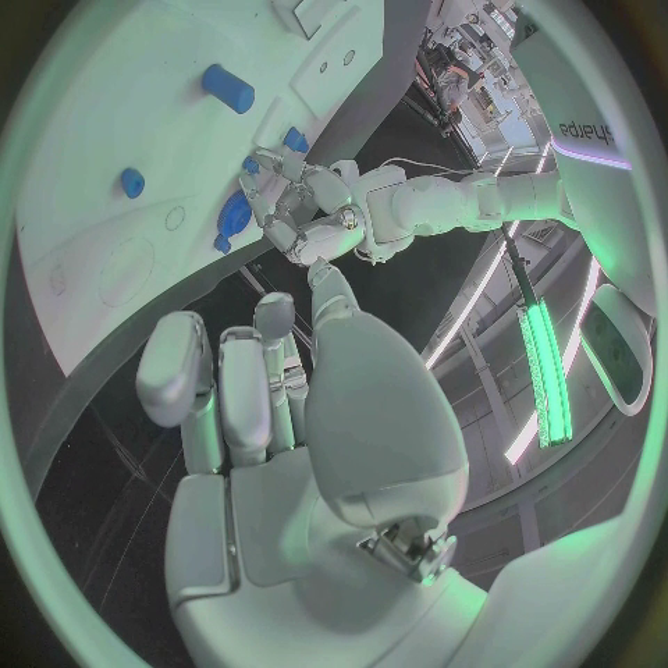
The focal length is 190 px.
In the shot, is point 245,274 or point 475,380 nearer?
point 245,274

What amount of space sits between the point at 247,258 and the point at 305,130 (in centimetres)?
26.2

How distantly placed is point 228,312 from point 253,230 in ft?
1.882

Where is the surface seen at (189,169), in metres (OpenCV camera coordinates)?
(-0.123, -0.119, 0.117)

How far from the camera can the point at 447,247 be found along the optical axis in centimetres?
88.4

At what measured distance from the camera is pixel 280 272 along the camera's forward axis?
957mm

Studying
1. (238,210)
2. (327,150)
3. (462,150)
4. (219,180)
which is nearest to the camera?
(219,180)

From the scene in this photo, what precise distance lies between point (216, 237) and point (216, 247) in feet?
0.041

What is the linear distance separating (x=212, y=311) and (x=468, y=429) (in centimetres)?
293.4

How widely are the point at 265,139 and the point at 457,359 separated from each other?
323.8 centimetres

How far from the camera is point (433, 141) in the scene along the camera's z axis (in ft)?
1.718

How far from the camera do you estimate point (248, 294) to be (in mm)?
919

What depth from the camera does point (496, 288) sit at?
2.046 metres

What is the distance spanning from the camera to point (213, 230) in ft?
0.713

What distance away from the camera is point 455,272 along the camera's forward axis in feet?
3.065

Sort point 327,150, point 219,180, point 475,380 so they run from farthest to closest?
point 475,380, point 327,150, point 219,180

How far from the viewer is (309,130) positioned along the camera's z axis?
9.23 inches

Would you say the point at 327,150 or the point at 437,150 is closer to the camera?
the point at 327,150

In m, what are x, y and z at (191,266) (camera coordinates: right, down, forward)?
(-0.191, -0.076, 0.218)

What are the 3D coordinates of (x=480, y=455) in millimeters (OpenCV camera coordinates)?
(1856, 1180, 1653)

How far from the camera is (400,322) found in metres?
1.094

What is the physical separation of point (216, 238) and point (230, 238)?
51mm

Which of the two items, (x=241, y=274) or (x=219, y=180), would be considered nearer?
(x=219, y=180)
